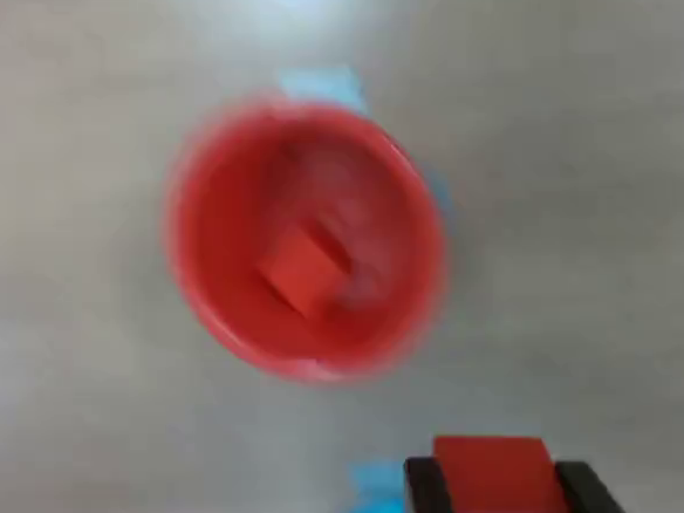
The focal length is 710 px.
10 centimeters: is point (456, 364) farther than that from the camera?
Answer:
Yes.
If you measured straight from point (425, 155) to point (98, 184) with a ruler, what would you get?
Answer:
14.8 centimeters.
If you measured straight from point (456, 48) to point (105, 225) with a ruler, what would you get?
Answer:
17.5 centimeters.
